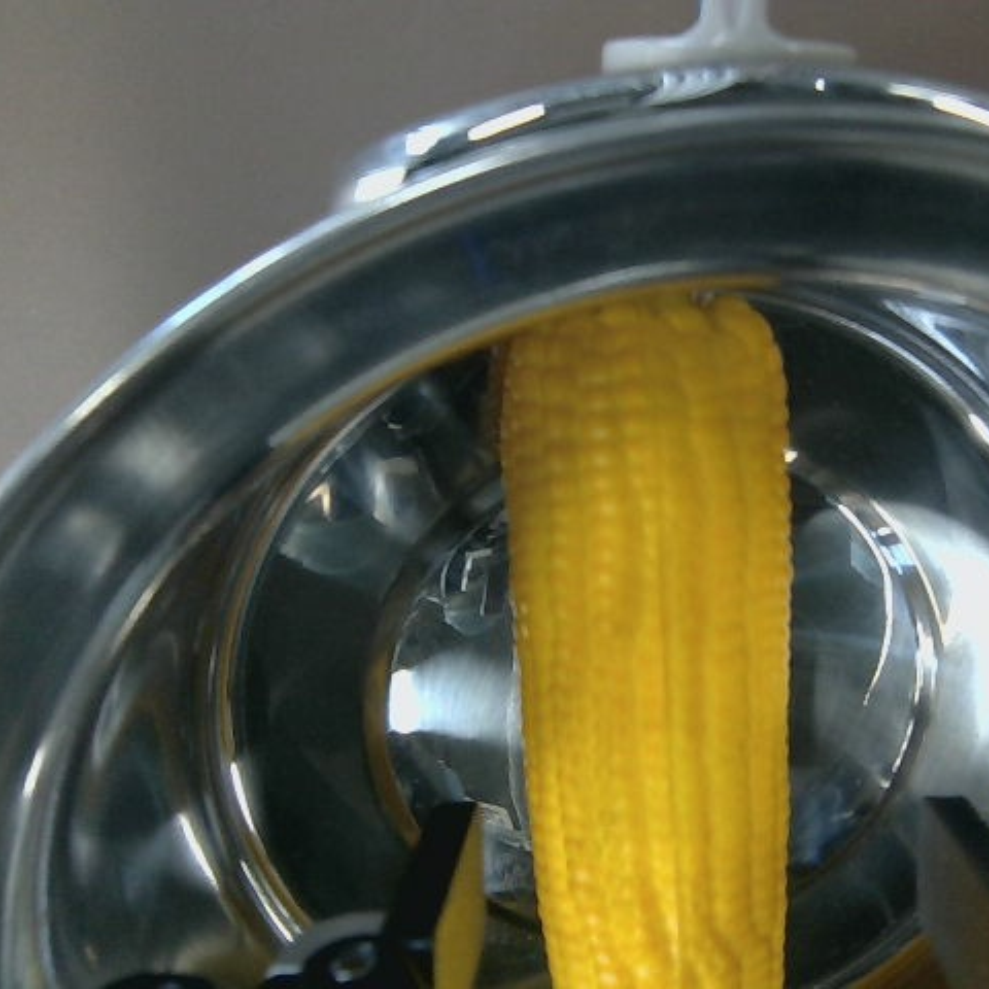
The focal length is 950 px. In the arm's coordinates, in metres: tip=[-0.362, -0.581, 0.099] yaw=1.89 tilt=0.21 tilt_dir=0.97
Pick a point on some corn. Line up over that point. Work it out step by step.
Corn: at (645, 402)
Where the gripper would land: (688, 819)
Error right in the image ~ -0.007 m
Error up in the image ~ 0.073 m
Image right, in the arm's axes = (cos(yaw), sin(yaw)) = (cos(1.89), sin(1.89)) = (-0.314, 0.949)
Image up, in the arm's axes = (-sin(yaw), cos(yaw)) = (-0.949, -0.314)
Move = error right * image right + error up * image up = -0.007 * (-0.314, 0.949) + 0.073 * (-0.949, -0.314) = (-0.067, -0.030) m
Goal = tip + move = (-0.362, -0.581) + (-0.067, -0.030) = (-0.429, -0.611) m
Length of the move = sqrt((-0.067)**2 + (-0.030)**2) = 0.073 m
Lined up before the move (within 0.02 m)? 0.073 >= 0.02, so no
